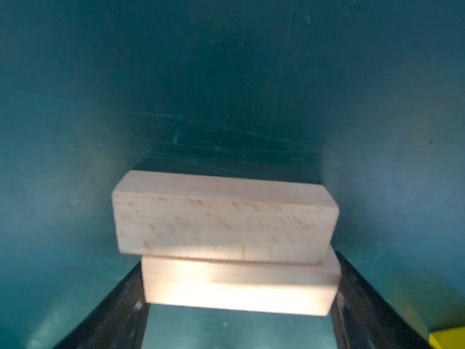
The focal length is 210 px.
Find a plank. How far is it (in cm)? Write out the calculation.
Position in the image: (187, 216)
Endpoints: (113, 210), (334, 227)
Apparent span = sqrt((334 - 113)^2 + (227 - 210)^2) = 222 px
Physical span ≈ 7.3 cm
Distance from the camera = focal length * physical span / apparent span = 210 * 7.3 / 222 = 6.9 cm
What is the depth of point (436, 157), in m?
0.08
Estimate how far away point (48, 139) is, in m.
0.08
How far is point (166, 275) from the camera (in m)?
0.08
